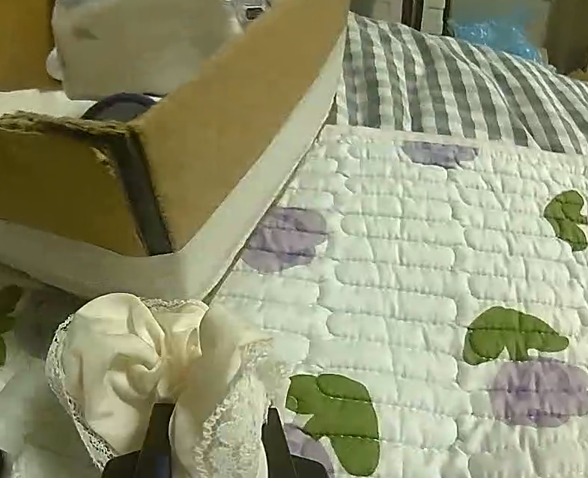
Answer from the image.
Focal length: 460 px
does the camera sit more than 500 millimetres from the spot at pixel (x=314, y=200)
no
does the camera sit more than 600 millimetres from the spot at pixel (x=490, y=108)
no
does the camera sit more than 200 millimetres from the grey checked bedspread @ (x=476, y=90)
yes
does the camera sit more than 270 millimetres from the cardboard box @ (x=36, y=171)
no
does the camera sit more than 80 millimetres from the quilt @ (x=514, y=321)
yes
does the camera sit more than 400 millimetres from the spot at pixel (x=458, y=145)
no
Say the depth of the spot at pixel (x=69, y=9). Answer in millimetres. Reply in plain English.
The camera sees the spot at pixel (x=69, y=9) at a depth of 154 millimetres.
